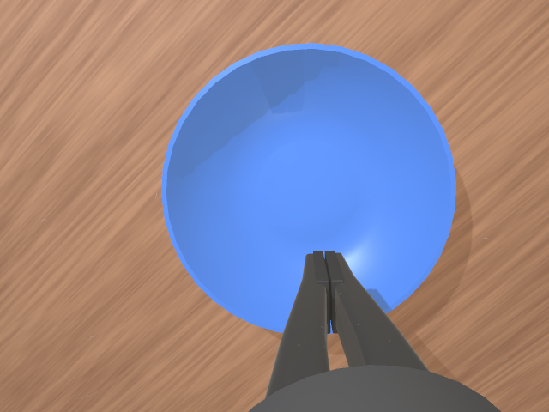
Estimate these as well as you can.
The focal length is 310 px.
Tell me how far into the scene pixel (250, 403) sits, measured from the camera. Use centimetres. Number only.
26.9

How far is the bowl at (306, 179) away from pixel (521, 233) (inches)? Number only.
6.5

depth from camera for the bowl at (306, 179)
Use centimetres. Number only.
22.6

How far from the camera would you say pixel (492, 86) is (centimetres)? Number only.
20.2

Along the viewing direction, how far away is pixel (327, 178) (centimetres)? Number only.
22.4

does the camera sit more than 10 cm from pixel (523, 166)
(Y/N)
Y

